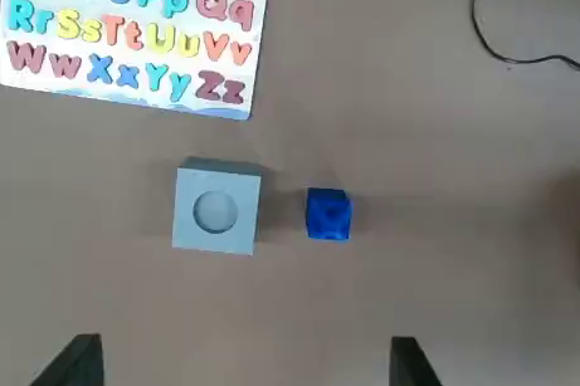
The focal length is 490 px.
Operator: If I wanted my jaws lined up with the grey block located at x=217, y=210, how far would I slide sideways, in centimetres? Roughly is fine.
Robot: 6 centimetres to the left
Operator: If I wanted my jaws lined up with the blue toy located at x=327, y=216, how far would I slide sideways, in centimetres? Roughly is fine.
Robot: 6 centimetres to the right
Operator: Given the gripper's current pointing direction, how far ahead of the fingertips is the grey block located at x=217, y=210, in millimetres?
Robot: 384 millimetres
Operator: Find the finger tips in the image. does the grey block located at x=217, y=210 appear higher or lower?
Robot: higher
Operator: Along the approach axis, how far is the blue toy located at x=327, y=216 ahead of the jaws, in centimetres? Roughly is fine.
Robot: 38 centimetres
